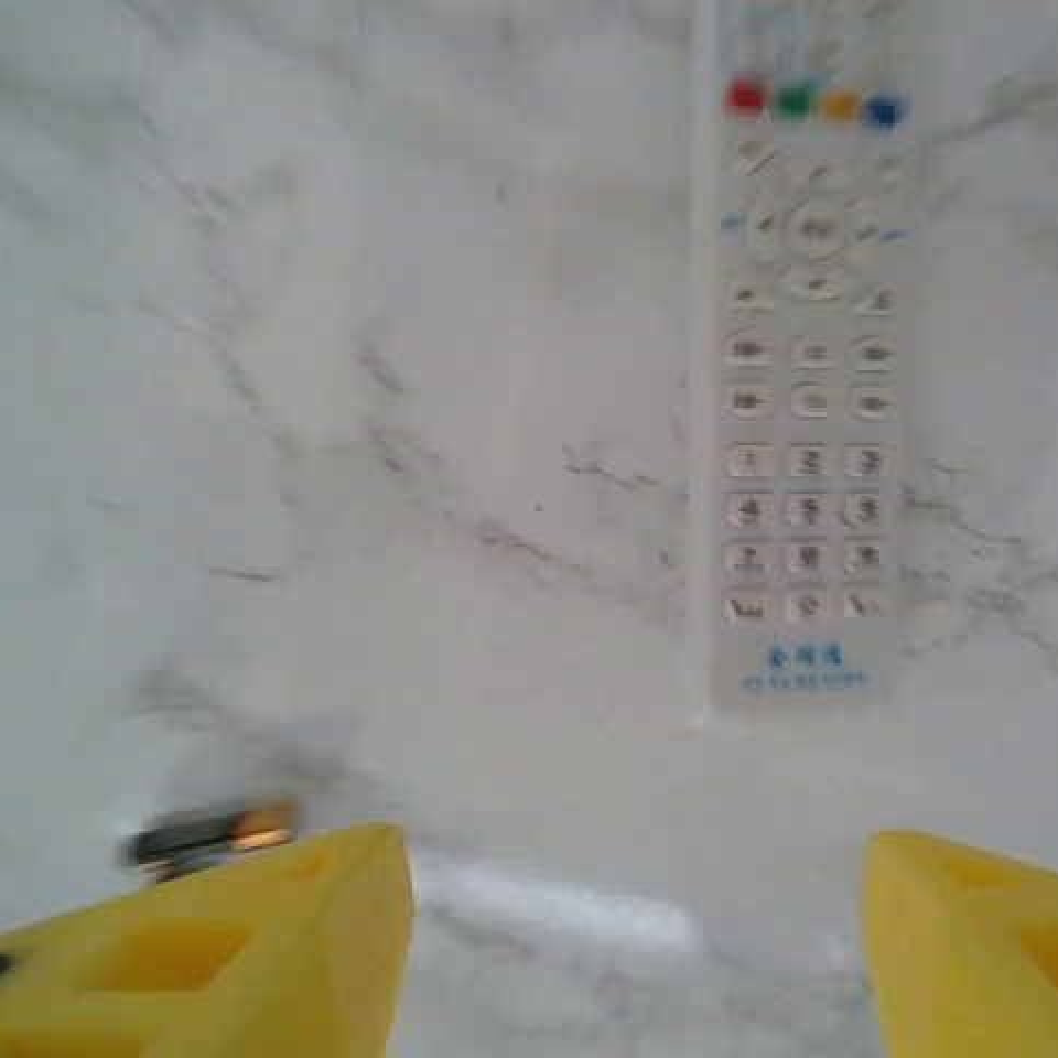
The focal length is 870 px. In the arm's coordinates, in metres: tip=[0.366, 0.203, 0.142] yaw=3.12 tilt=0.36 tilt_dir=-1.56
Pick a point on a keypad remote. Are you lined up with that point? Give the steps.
Keypad remote: at (810, 375)
Where the gripper would land: (645, 644)
Error right in the image ~ 0.036 m
Error up in the image ~ 0.064 m
Image right, in the arm's axes = (cos(yaw), sin(yaw)) = (cos(3.12), sin(3.12)) = (-1.000, 0.022)
Image up, in the arm's axes = (-sin(yaw), cos(yaw)) = (-0.022, -1.000)
Move = error right * image right + error up * image up = 0.036 * (-1.000, 0.022) + 0.064 * (-0.022, -1.000) = (-0.037, -0.063) m
Goal = tip + move = (0.366, 0.203) + (-0.037, -0.063) = (0.329, 0.140) m
Length of the move = sqrt((-0.037)**2 + (-0.063)**2) = 0.073 m
Lined up (within 0.02 m)? 0.073 >= 0.02, so no
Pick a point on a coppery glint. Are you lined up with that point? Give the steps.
Coppery glint: at (217, 834)
Where the gripper would land: (645, 644)
Error right in the image ~ -0.107 m
Error up in the image ~ -0.048 m
Image right, in the arm's axes = (cos(yaw), sin(yaw)) = (cos(3.12), sin(3.12)) = (-1.000, 0.022)
Image up, in the arm's axes = (-sin(yaw), cos(yaw)) = (-0.022, -1.000)
Move = error right * image right + error up * image up = -0.107 * (-1.000, 0.022) + (-0.048) * (-0.022, -1.000) = (0.108, 0.046) m
Goal = tip + move = (0.366, 0.203) + (0.108, 0.046) = (0.474, 0.249) m
Length of the move = sqrt(0.108**2 + 0.046**2) = 0.117 m
Lined up (within 0.02 m)? 0.117 >= 0.02, so no
